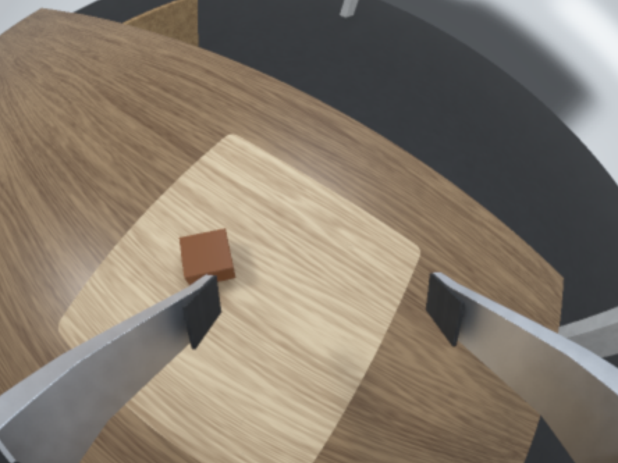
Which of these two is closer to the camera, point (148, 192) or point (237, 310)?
point (237, 310)

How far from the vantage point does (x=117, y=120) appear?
1.041 feet

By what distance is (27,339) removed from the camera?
0.177 metres

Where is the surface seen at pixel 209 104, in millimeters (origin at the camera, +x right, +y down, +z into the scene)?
(-138, -175, 353)

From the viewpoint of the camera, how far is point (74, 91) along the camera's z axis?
0.335 meters

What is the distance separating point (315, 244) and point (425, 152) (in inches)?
62.72

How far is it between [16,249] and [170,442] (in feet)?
0.925

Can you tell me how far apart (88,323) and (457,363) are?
0.373 metres

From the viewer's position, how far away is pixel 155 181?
0.286 m

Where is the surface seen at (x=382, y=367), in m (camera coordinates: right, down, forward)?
(0.067, 0.127, 0.239)

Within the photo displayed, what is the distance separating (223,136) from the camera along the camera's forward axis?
0.330m

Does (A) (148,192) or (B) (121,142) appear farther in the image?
(B) (121,142)

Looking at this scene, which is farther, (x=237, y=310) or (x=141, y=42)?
(x=141, y=42)

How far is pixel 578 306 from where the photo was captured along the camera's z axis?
1.339m

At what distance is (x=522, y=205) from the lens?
163.0cm

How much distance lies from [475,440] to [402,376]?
126mm

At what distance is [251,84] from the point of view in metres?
0.387

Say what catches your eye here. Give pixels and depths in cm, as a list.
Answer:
- block [206,256]: 23.0 cm
